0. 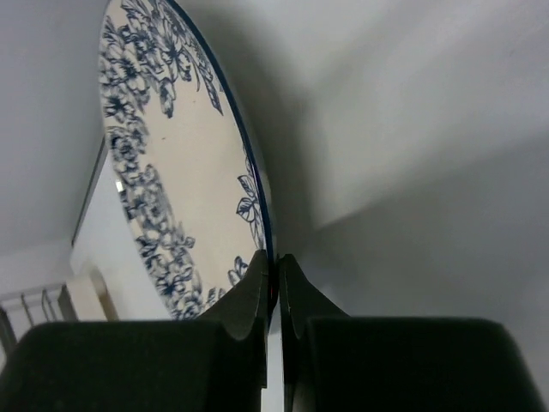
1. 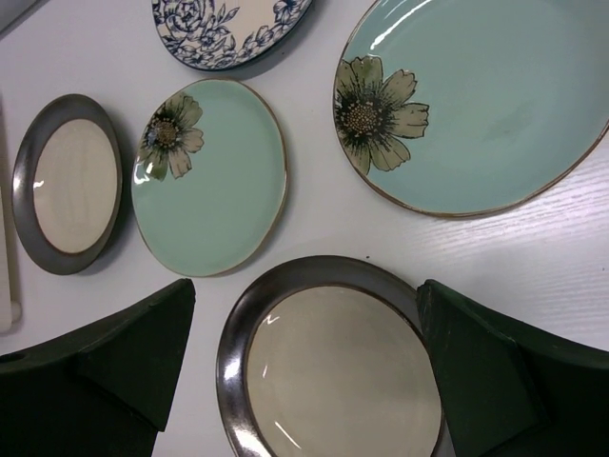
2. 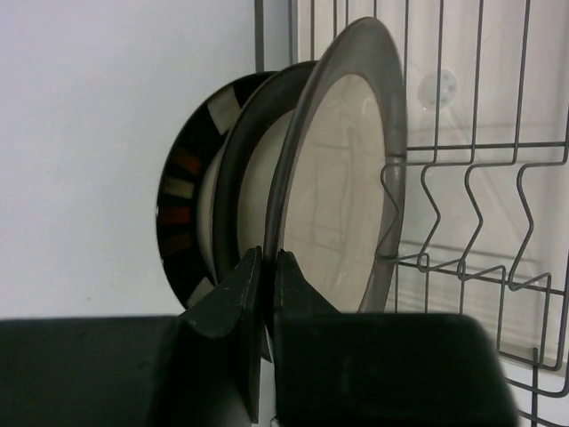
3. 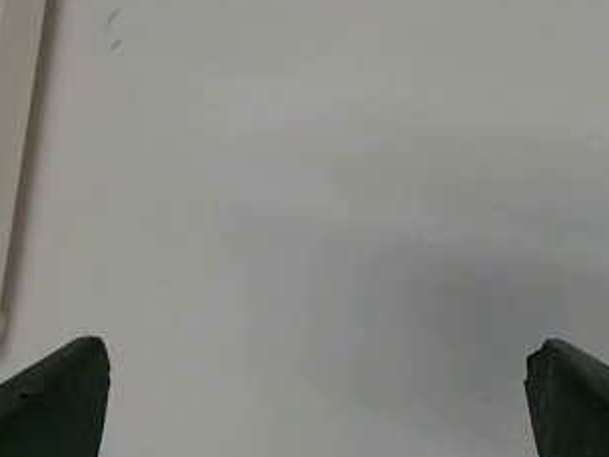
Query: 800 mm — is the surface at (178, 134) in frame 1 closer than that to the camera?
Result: yes
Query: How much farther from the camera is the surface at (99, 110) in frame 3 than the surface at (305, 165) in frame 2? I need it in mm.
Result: 310 mm
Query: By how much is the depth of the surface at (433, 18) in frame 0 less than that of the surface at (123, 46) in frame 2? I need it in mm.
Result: 261 mm
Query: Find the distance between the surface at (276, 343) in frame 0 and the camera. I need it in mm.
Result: 105 mm
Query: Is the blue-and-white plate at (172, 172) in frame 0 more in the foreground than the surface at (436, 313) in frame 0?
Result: no
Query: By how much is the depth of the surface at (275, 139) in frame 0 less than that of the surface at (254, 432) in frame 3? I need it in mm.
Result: 256 mm
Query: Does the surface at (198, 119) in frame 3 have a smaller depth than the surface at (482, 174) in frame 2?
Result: no
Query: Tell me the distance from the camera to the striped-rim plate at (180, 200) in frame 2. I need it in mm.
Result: 238 mm
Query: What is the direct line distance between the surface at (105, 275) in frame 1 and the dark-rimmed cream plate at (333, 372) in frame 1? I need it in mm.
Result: 311 mm
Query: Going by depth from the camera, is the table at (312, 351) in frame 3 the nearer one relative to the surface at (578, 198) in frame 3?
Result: no
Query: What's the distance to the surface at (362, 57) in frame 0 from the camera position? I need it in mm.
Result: 119 mm
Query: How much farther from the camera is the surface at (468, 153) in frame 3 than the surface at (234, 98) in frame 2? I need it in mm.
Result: 111 mm
